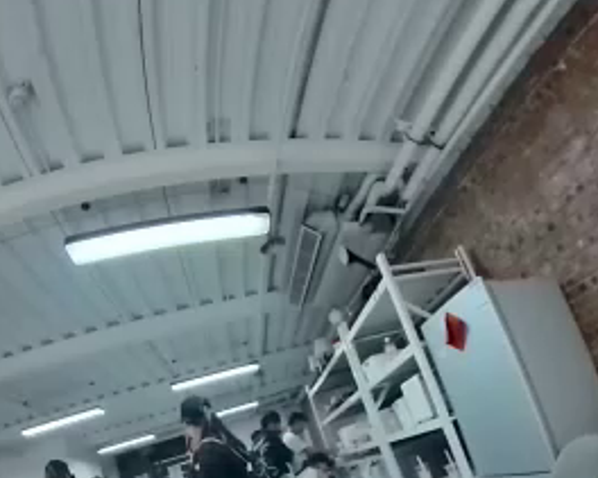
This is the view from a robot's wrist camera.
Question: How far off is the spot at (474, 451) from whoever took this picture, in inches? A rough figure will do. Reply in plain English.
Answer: From the viewpoint of this photo, the spot at (474, 451) is 49 inches away.

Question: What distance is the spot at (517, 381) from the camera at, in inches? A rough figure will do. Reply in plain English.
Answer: The spot at (517, 381) appears at a camera distance of 41 inches.

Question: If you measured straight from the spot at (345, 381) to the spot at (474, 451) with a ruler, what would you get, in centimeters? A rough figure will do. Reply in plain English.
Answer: The real-world distance between the spot at (345, 381) and the spot at (474, 451) is approximately 259 centimeters.

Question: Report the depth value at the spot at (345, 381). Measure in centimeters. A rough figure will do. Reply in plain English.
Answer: From the lens, the spot at (345, 381) is about 373 centimeters away.

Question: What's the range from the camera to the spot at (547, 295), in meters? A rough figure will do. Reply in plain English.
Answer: The camera sees the spot at (547, 295) at a depth of 1.33 meters.

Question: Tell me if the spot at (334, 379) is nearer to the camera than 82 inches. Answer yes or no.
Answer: no

